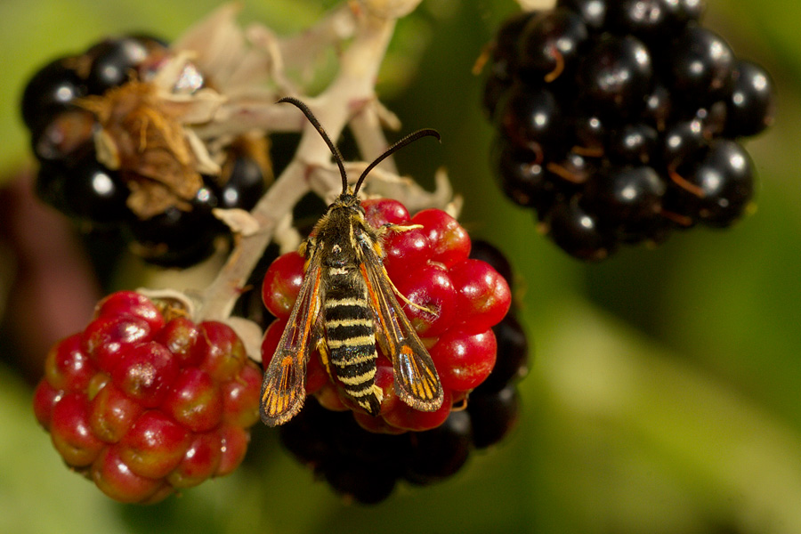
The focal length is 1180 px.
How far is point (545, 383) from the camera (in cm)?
9.2
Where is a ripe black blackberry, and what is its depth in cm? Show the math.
Pixel: (415, 450)
Endpoints: (322, 479), (527, 356)
Size in the image = √((527 − 322)² + (479 − 356)²) = 239 px
True size ≈ 1.4 cm
Depth = focal length × true size / size in the image = 1180 × 1.4 / 239 = 6.9 cm
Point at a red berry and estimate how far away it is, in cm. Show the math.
Pixel: (149, 400)
Endpoints: (35, 392), (257, 409)
Size in the image = √((257 − 35)² + (409 − 392)²) = 223 px
True size ≈ 1.2 cm
Depth = focal length × true size / size in the image = 1180 × 1.2 / 223 = 6.3 cm
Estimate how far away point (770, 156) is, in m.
0.09
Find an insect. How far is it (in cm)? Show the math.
Pixel: (349, 311)
Endpoints: (311, 113), (349, 396)
Size in the image = √((349 − 311)² + (396 − 113)²) = 286 px
True size ≈ 1.4 cm
Depth = focal length × true size / size in the image = 1180 × 1.4 / 286 = 5.8 cm
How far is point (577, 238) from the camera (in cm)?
7.2
